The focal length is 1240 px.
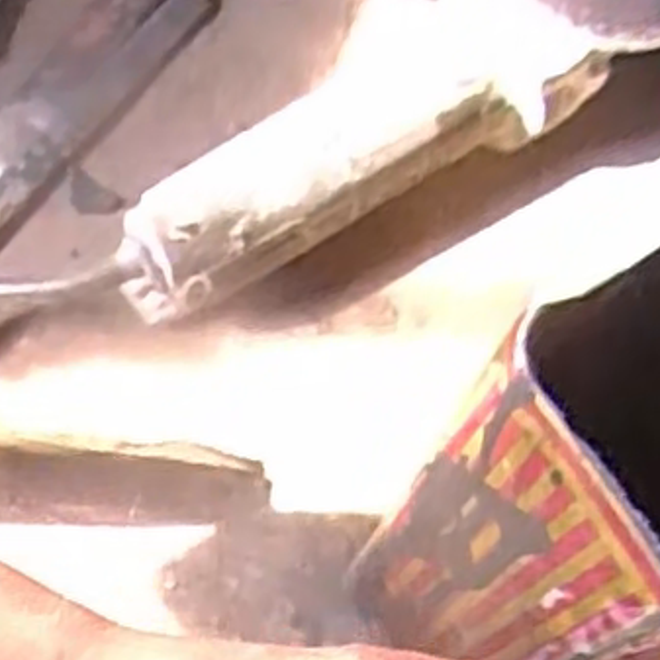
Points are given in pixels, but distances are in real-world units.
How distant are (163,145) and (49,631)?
0.400 meters

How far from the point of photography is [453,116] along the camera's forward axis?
1.745ft

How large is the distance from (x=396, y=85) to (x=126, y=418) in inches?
7.22

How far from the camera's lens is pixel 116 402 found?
53.5cm

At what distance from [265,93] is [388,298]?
0.390 feet

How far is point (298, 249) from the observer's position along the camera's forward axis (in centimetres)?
52.9

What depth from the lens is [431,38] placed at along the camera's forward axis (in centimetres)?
56.4

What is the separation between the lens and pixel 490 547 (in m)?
0.340

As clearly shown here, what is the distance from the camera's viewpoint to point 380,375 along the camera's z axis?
544 mm

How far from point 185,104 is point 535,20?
0.528ft

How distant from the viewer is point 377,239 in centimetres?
55.4

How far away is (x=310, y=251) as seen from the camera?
0.542 metres

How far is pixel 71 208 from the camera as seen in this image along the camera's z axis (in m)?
0.553

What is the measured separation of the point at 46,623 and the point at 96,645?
1.0 centimetres

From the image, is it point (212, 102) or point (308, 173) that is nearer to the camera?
point (308, 173)

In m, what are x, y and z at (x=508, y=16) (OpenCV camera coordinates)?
(0.071, -0.125, 0.523)

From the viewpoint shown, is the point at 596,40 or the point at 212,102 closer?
the point at 596,40

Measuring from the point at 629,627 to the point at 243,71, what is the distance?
376 millimetres

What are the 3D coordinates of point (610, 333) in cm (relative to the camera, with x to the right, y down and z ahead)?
(9.2, 0.2, 42.0)

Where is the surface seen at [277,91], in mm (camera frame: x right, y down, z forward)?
(-25, -111, 591)
